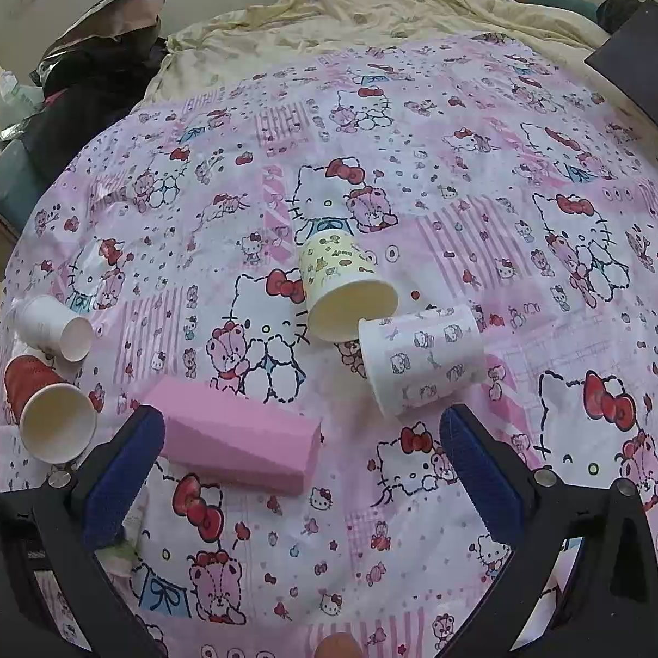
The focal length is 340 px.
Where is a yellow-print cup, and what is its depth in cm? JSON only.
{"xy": [343, 288], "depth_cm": 22.1}
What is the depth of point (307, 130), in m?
0.43
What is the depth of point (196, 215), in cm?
40.1
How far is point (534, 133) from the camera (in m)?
0.32
